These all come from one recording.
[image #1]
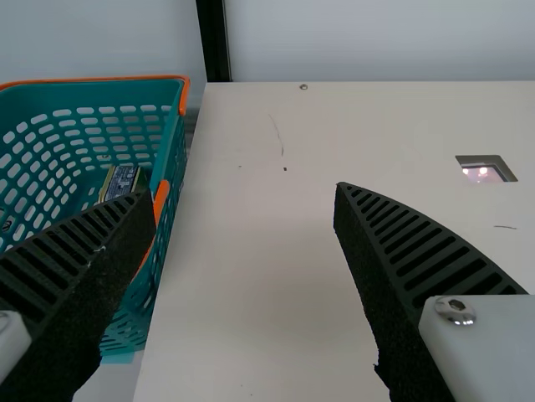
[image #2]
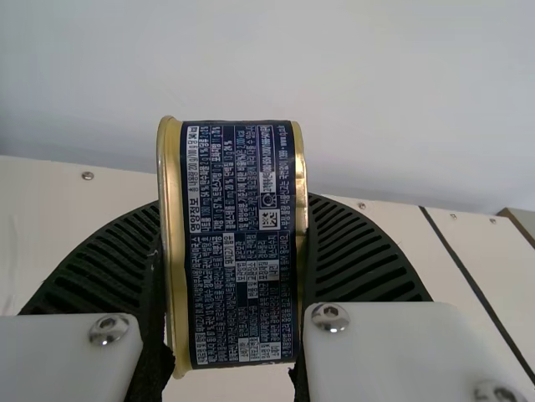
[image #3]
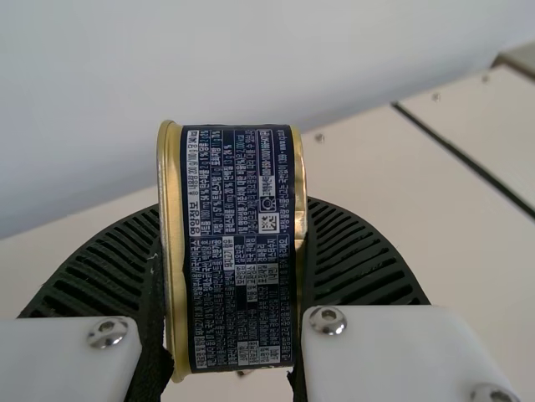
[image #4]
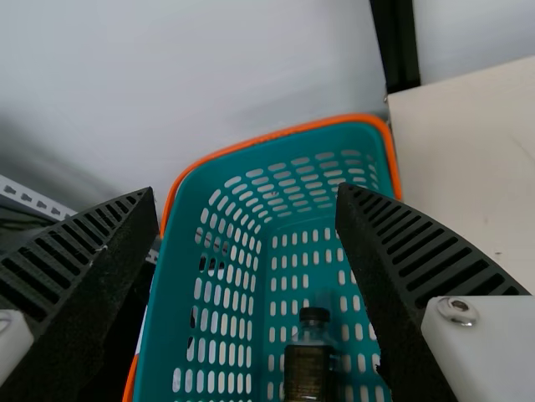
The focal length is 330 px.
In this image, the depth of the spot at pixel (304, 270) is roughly 49.3 cm.
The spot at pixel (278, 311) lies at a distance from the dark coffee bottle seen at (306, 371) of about 12.3 cm.
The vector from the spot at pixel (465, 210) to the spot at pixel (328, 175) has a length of 17.4 cm.
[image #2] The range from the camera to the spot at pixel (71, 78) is 37.9 cm.
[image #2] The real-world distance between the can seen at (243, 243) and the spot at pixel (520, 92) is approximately 60.5 cm.
